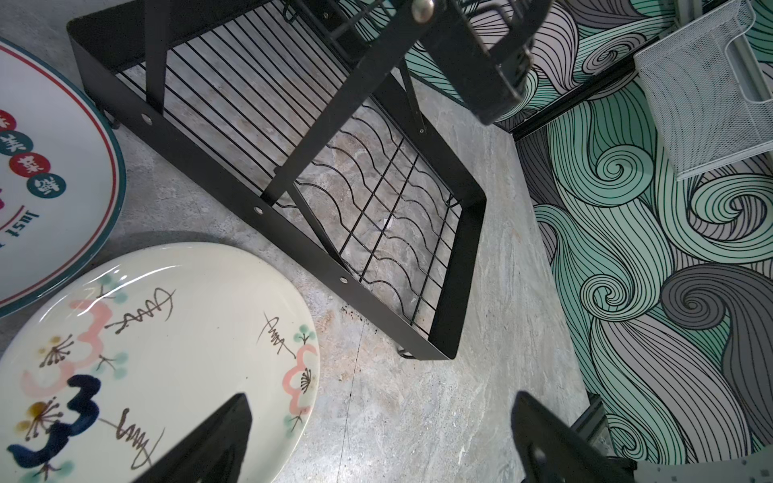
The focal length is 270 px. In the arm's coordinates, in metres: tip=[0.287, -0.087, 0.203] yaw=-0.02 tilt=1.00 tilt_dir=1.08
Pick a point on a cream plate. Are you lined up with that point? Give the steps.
Cream plate: pixel (188, 334)
Going straight down, the gripper lands at: (253, 381)
Gap right in the image ≈ -0.056 m
Gap up in the image ≈ 0.035 m
Image right, in the arm's axes = (cos(yaw), sin(yaw)) = (cos(-0.02), sin(-0.02)) = (1.000, -0.020)
Image up, in the arm's axes = (-sin(yaw), cos(yaw)) = (0.020, 1.000)
Move = gap right × image right + gap up × image up = -0.056 × (1.000, -0.020) + 0.035 × (0.020, 1.000) = (-0.055, 0.036) m
Target = tip + move = (0.287, -0.087) + (-0.055, 0.036) = (0.232, -0.051) m
Length of the move = √((-0.055)² + 0.036²) = 0.066 m
Lined up (within 0.02 m)? 0.066 ≥ 0.02, so no
